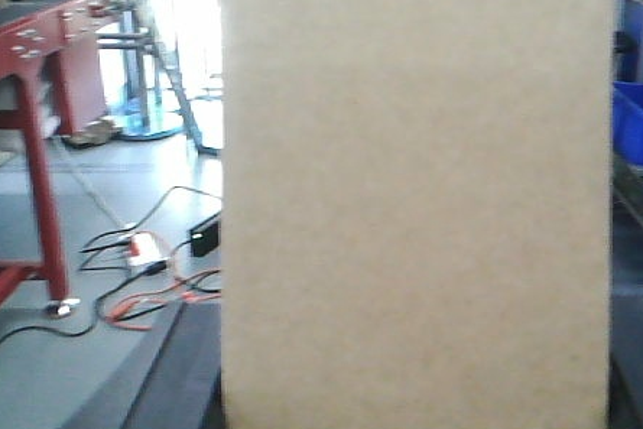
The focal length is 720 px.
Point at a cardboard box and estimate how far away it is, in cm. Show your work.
Location: (421, 116)
Opposite edges: (225, 168), (609, 178)
Size in pixels = √((609 − 225)² + (178 − 168)²) = 384 px
Physical size ≈ 4.5 cm
Depth = focal length × physical size / size in pixels = 720 × 4.5 / 384 = 8.4 cm
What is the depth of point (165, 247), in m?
2.306
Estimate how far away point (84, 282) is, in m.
2.125
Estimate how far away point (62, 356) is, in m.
1.820
